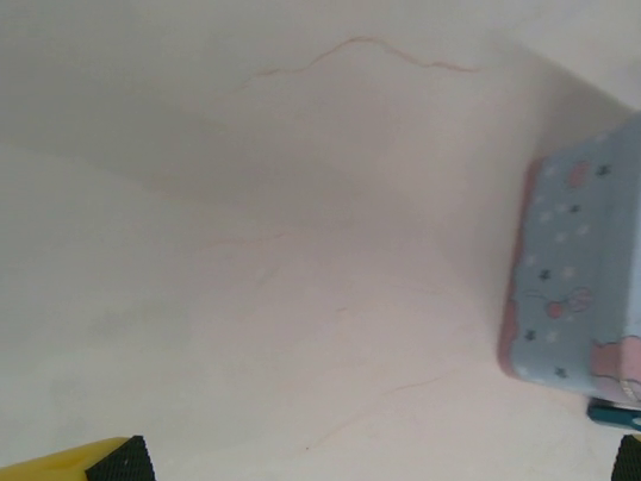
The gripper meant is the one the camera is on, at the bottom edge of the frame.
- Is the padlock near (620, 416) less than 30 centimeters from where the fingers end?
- Yes
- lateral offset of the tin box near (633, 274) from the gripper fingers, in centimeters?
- Right: 10.0 centimeters
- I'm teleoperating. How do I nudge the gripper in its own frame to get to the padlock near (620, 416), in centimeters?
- Right: 13.2 centimeters, down: 10.1 centimeters, forward: 12.8 centimeters
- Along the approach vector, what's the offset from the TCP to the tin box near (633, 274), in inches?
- Roughly 3.8 inches
